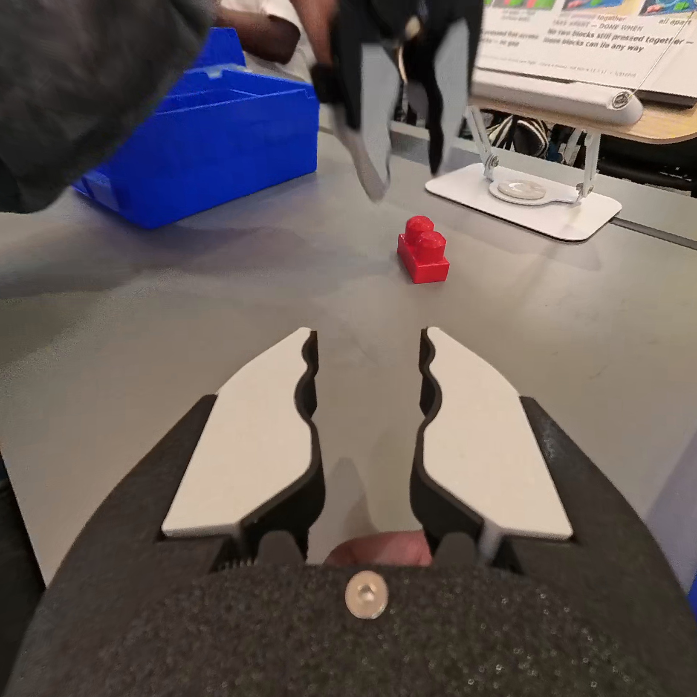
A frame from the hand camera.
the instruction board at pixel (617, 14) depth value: 11.0 in
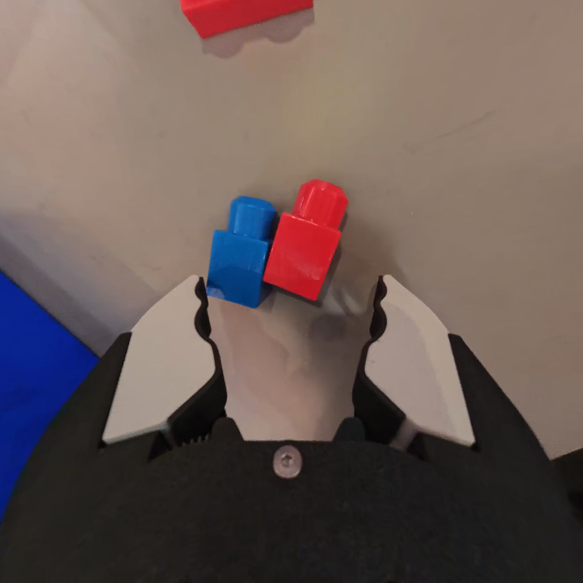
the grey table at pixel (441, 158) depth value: 5.1 in
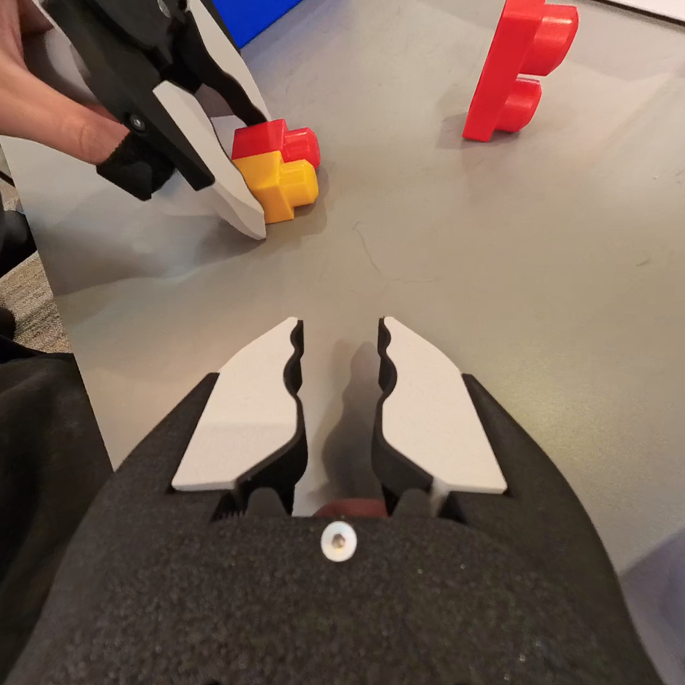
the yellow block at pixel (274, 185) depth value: 7.3 in
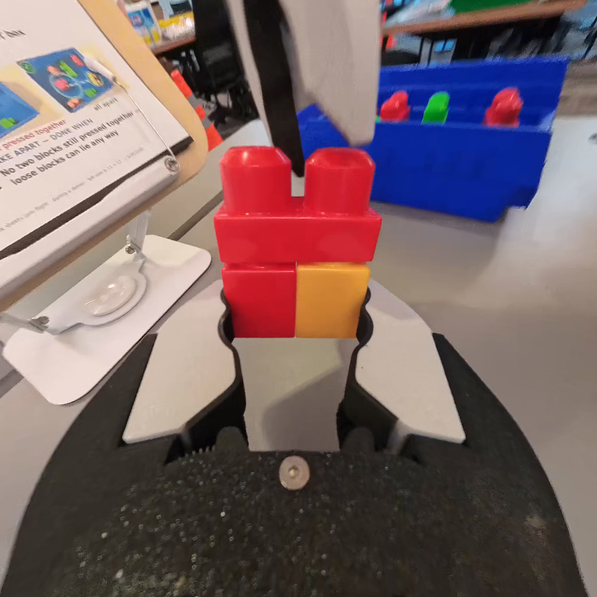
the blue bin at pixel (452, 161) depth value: 10.5 in
